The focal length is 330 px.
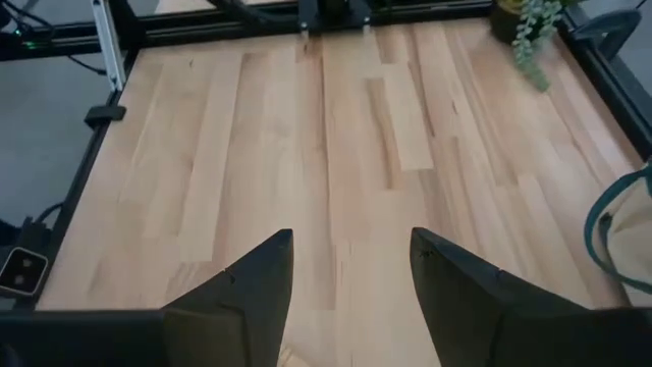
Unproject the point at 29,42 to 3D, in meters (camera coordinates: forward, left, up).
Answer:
(0.609, 0.547, 0.267)

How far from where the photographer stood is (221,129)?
1.580ft

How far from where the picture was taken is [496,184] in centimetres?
40.0

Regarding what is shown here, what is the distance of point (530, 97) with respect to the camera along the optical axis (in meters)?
0.47

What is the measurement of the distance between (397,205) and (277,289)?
0.33m

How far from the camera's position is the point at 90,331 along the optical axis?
3.5cm

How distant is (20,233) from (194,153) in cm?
21.0

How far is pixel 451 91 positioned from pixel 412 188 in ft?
0.59

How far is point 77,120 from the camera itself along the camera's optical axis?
20.47 inches

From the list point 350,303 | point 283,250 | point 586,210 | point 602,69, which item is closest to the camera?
point 283,250

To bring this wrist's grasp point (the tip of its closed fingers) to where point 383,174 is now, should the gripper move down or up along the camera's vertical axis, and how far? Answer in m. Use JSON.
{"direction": "up", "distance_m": 0.032}

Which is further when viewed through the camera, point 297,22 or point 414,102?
point 297,22

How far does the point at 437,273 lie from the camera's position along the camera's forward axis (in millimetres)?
87

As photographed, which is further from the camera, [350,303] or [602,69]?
[602,69]

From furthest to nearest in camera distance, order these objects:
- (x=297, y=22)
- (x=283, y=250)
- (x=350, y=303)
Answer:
(x=297, y=22) > (x=350, y=303) > (x=283, y=250)

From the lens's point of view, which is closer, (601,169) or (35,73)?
(601,169)

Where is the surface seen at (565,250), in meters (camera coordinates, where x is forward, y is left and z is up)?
(0.352, -0.262, -0.070)

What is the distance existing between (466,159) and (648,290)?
0.21m

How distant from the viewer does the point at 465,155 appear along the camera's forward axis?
42.5 cm

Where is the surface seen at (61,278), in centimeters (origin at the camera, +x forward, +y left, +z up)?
(38.0, 30.4, -10.8)

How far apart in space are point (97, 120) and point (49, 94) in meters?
0.14

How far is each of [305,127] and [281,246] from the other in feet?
1.30

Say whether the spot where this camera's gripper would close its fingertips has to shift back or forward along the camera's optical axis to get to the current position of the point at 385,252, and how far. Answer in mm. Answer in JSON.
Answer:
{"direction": "forward", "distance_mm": 258}

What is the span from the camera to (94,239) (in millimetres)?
404

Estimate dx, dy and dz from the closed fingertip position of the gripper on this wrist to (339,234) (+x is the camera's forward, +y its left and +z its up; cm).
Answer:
(27.3, -0.9, -3.8)

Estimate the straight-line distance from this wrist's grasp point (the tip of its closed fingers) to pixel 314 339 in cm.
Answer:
25.6

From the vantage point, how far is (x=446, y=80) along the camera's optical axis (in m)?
0.50
